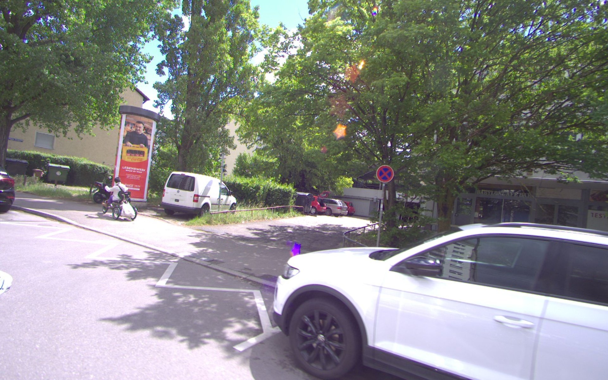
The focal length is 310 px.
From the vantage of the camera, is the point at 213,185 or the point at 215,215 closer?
the point at 215,215

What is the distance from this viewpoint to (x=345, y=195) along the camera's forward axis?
3558cm

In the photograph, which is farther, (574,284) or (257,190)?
(257,190)

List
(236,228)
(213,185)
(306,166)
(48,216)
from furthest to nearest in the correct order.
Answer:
(306,166) → (213,185) → (236,228) → (48,216)

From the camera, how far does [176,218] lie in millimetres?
12742

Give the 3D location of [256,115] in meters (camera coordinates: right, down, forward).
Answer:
(-1.21, -1.96, 7.67)

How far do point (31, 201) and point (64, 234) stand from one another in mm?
6557

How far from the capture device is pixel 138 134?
13253 millimetres

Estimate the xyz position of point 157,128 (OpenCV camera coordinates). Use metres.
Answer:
(-7.84, -3.57, 16.56)

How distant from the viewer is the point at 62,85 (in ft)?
54.7

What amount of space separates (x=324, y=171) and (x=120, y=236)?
5693mm

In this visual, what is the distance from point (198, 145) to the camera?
56.8 ft

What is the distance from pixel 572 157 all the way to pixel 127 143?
1518 centimetres

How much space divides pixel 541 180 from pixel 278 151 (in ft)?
58.0

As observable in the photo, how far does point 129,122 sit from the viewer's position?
13.1m

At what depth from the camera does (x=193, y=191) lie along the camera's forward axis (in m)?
12.4

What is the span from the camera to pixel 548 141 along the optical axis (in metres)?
7.65

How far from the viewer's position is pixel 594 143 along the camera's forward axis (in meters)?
8.55

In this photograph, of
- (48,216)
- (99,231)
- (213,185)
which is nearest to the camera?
(99,231)

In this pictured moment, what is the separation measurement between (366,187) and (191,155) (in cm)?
2857

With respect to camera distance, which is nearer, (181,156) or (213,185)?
(213,185)

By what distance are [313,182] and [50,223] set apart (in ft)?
71.1

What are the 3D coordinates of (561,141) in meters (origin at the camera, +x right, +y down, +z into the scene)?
(6.47, -1.40, 7.90)
